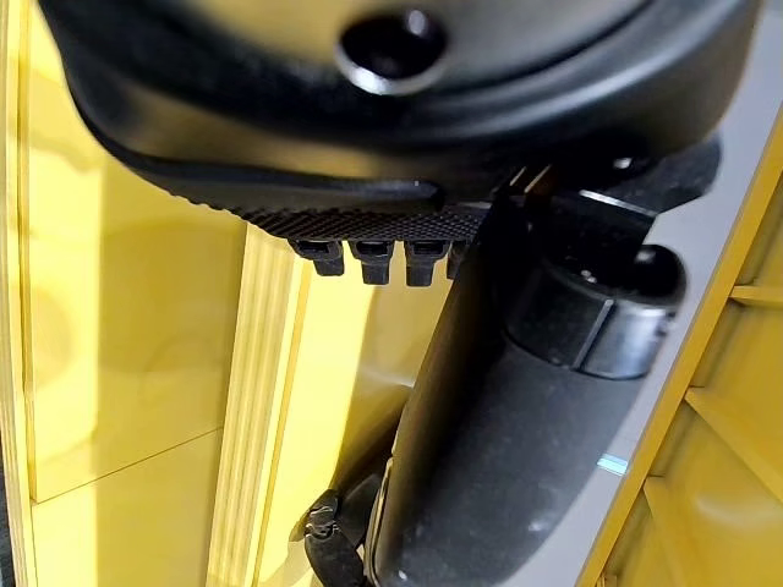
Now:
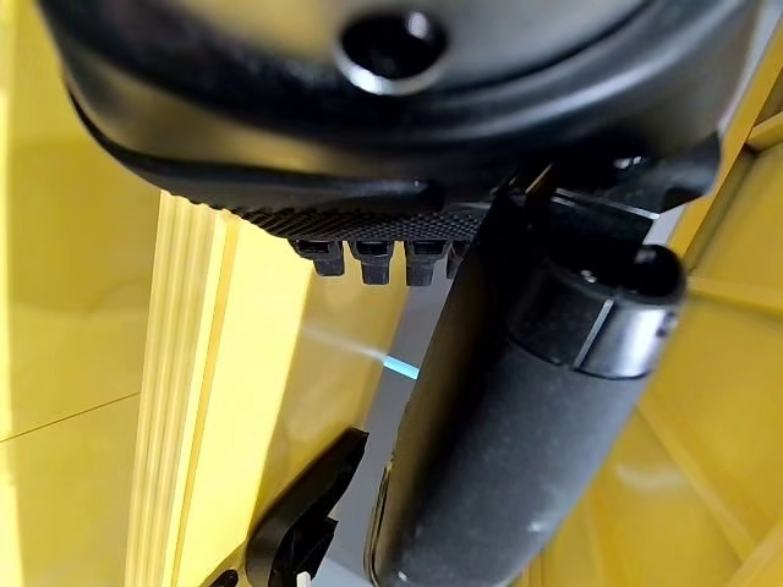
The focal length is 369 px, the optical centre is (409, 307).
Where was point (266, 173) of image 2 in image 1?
on the gripper
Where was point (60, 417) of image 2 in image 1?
[144, 456]
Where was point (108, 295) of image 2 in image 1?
[186, 340]
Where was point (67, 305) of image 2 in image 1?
[152, 350]
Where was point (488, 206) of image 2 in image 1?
on the gripper
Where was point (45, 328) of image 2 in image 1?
[134, 373]
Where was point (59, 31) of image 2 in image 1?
on the gripper
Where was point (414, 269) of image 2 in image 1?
on the gripper
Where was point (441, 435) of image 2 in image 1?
on the gripper
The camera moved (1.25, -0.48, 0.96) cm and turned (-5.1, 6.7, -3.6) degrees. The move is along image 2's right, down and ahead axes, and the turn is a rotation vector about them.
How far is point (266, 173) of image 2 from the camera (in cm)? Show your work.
In image 1: it moves with the camera, so can't triangulate
Estimated depth ≈ 6.2 cm
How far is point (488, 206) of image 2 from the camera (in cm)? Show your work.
In image 1: it moves with the camera, so can't triangulate
Estimated depth ≈ 7.2 cm
